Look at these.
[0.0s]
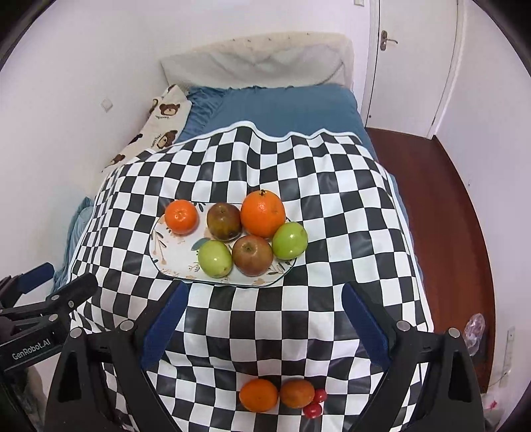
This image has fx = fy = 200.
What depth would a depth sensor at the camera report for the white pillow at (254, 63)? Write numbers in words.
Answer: Forty-six inches
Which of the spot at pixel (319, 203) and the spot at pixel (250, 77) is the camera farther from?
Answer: The spot at pixel (250, 77)
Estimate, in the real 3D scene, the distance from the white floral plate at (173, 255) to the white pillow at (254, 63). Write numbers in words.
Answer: Sixty inches
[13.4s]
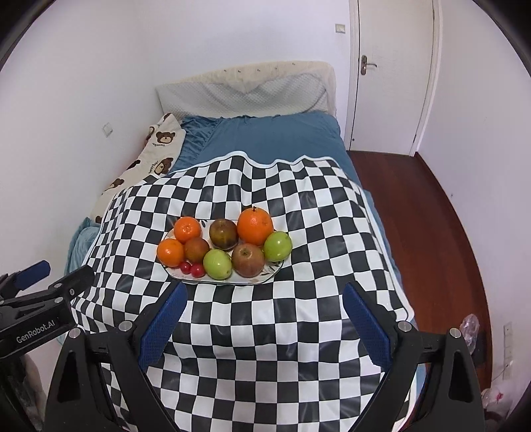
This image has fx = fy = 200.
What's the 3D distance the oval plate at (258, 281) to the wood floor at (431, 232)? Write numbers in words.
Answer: Sixty-one inches
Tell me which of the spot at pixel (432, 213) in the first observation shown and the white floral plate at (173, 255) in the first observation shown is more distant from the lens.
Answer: The spot at pixel (432, 213) in the first observation shown
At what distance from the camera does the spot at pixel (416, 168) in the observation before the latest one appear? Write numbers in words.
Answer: Fifty-two inches
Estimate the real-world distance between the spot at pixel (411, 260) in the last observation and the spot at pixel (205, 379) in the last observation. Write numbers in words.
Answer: Fifty-three inches
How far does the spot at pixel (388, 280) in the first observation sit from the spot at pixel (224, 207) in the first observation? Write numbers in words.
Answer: Eleven inches
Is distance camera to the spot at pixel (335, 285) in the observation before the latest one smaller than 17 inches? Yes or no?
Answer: Yes
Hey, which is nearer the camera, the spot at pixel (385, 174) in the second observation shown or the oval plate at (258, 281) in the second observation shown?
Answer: The oval plate at (258, 281) in the second observation shown
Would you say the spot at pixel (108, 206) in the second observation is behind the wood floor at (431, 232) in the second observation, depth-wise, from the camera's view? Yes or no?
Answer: No
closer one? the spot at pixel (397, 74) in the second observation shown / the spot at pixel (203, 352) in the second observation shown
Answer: The spot at pixel (203, 352) in the second observation shown
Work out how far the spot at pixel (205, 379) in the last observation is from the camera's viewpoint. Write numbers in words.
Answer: Twelve inches
